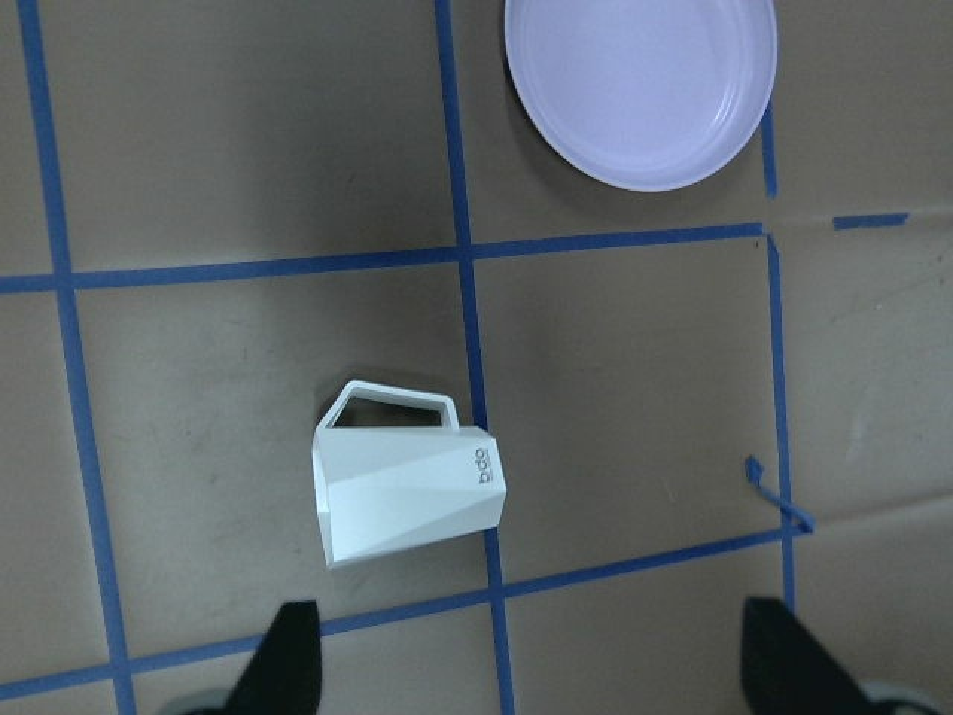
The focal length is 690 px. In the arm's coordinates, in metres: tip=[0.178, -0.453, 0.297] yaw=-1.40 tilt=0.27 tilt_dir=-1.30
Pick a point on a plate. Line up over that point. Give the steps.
Plate: at (646, 90)
Where the gripper would land: (379, 413)
Gap right in the image ~ 0.189 m
Gap up in the image ~ 0.218 m
Image right, in the arm's axes = (cos(yaw), sin(yaw)) = (cos(-1.40), sin(-1.40)) = (0.170, -0.985)
Image up, in the arm's axes = (-sin(yaw), cos(yaw)) = (0.985, 0.170)
Move = gap right * image right + gap up * image up = 0.189 * (0.170, -0.985) + 0.218 * (0.985, 0.170) = (0.247, -0.149) m
New position = tip + move = (0.178, -0.453) + (0.247, -0.149) = (0.425, -0.602) m
Distance to move = sqrt(0.247**2 + (-0.149)**2) = 0.288 m
Lined up already (within 0.02 m)? 0.288 >= 0.02, so no
